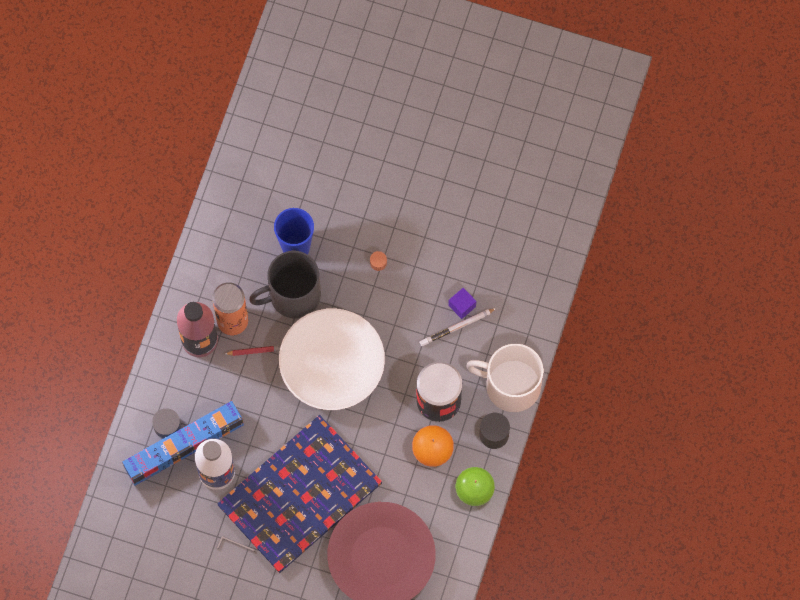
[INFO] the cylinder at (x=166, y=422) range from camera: 5.18 m.
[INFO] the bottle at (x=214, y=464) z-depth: 5.06 m.
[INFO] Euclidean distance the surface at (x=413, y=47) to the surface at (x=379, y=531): 0.86 m.
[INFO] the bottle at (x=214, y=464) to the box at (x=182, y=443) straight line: 0.11 m.
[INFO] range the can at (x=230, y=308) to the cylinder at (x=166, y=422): 0.22 m.
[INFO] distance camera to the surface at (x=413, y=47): 5.41 m.
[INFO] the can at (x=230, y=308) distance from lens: 5.13 m.
